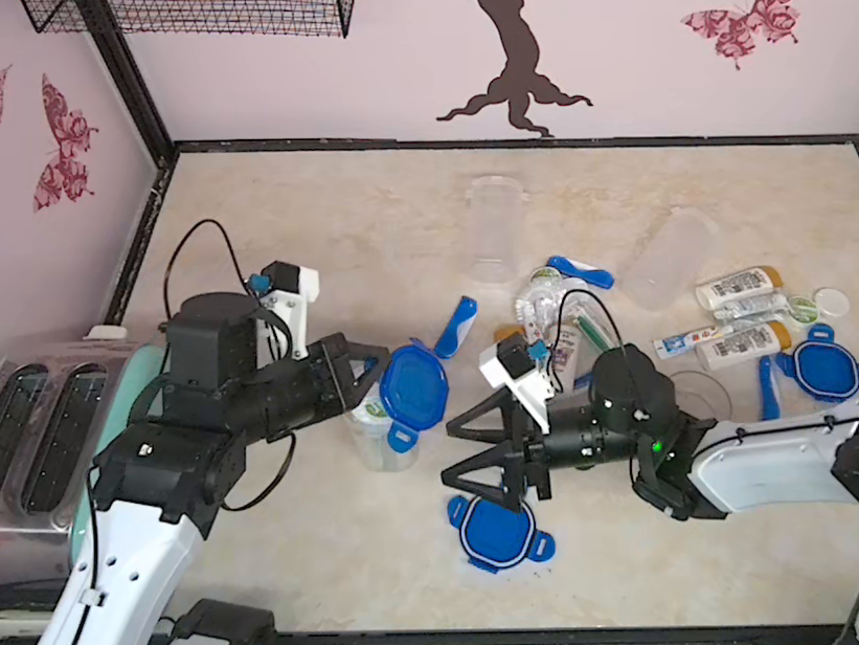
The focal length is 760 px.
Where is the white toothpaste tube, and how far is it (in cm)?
(664, 347), 99.6 cm
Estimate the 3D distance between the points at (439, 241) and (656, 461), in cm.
51.2
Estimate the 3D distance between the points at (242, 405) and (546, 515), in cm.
41.8
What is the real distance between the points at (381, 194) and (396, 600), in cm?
58.2
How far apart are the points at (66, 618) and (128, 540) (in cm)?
5.1
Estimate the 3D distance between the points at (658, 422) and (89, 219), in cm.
84.2
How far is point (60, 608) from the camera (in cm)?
45.7
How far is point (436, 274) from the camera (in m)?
1.091
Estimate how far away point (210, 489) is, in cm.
52.0
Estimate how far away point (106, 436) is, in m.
0.731
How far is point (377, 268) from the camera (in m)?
1.097
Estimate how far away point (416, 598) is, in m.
0.812
